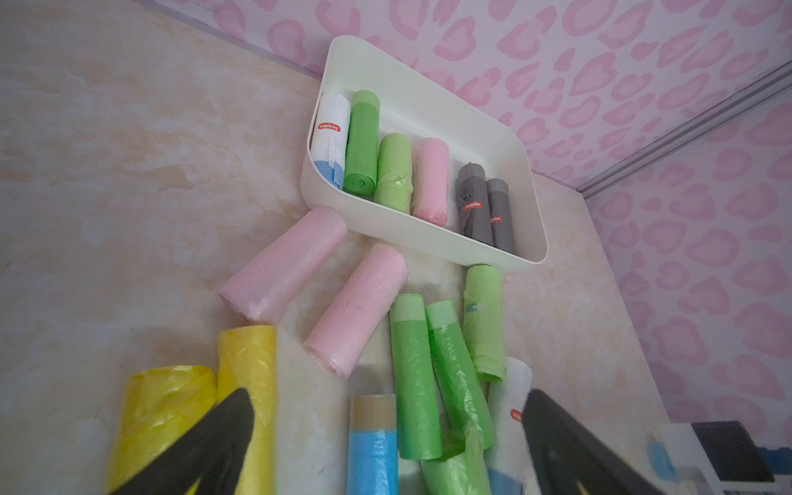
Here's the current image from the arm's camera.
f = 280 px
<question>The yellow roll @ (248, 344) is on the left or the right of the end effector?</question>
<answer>Left.</answer>
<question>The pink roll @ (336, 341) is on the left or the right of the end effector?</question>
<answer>Left.</answer>
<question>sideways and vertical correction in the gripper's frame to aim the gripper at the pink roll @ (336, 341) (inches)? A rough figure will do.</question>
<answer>Left 2 in, then down 4 in.</answer>
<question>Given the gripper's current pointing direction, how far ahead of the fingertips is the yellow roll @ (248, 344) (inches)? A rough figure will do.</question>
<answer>4 in.</answer>
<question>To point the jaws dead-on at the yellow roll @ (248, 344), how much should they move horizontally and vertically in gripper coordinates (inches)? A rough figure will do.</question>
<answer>Left 4 in, then down 3 in.</answer>
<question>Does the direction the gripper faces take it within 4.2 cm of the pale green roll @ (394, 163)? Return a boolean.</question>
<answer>true</answer>
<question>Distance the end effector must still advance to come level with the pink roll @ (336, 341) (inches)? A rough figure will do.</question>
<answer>About 5 in.</answer>
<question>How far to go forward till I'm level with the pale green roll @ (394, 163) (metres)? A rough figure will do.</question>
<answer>0.31 m.</answer>
